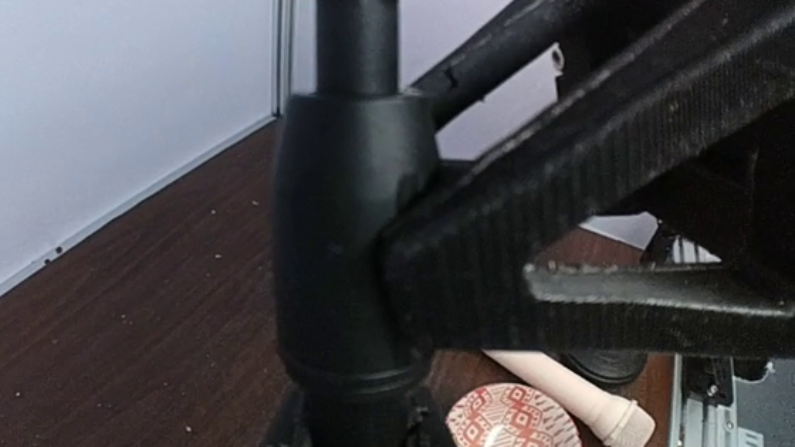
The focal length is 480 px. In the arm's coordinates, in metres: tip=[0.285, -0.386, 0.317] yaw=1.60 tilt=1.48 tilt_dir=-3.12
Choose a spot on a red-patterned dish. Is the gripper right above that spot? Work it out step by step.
Red-patterned dish: at (516, 437)
Spot straight below the gripper: (358, 409)
Gap right in the image ≈ 0.155 m
Gap up in the image ≈ 0.137 m (measured parallel to the ground, though from here the point appears below the landing spot)
Image right, in the arm's axes = (cos(yaw), sin(yaw)) = (cos(1.60), sin(1.60)) = (-0.029, 1.000)
Image up, in the arm's axes = (-sin(yaw), cos(yaw)) = (-1.000, -0.029)
Move = gap right × image right + gap up × image up = 0.155 × (-0.029, 1.000) + 0.137 × (-1.000, -0.029) = (-0.141, 0.151) m
Target = tip + move = (0.285, -0.386) + (-0.141, 0.151) = (0.144, -0.235) m
Length of the move = √((-0.141)² + 0.151²) = 0.207 m
Lined up (within 0.02 m)? 0.207 ≥ 0.02, so no
